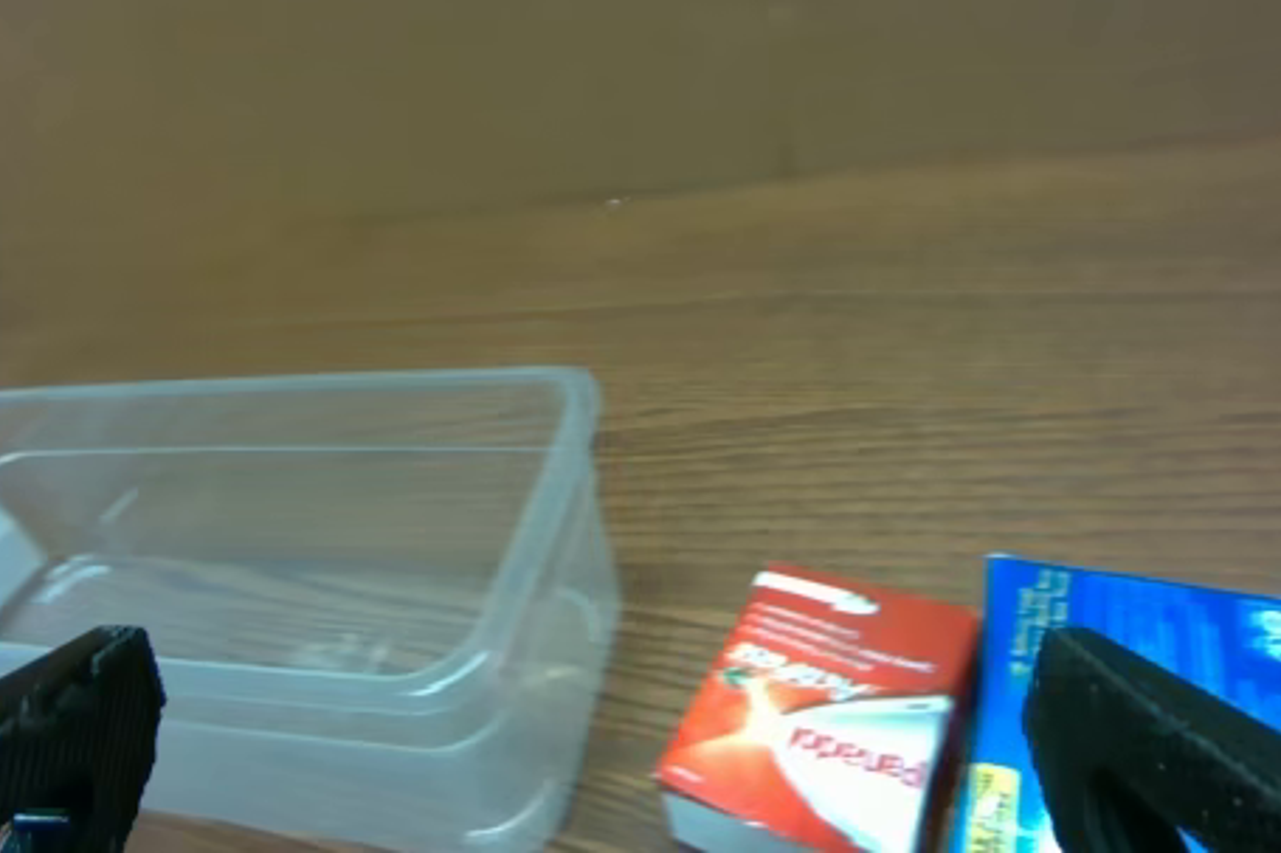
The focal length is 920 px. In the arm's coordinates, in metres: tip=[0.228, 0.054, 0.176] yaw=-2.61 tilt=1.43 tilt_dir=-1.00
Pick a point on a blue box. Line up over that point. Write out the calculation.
Blue box: pixel (1223, 637)
Going straight down, the gripper lands: below the image
Gap right in the image ≈ 0.143 m
Gap up in the image ≈ 0.105 m
Image right, in the arm's axes = (cos(yaw), sin(yaw)) = (cos(-2.61), sin(-2.61)) = (-0.862, -0.507)
Image up, in the arm's axes = (-sin(yaw), cos(yaw)) = (0.507, -0.862)
Move = gap right × image right + gap up × image up = 0.143 × (-0.862, -0.507) + 0.105 × (0.507, -0.862) = (-0.070, -0.163) m
Goal = tip + move = (0.228, 0.054) + (-0.070, -0.163) = (0.158, -0.109) m
Length of the move = √((-0.070)² + (-0.163)²) = 0.177 m
Lined up already (within 0.02 m)? 0.177 ≥ 0.02, so no
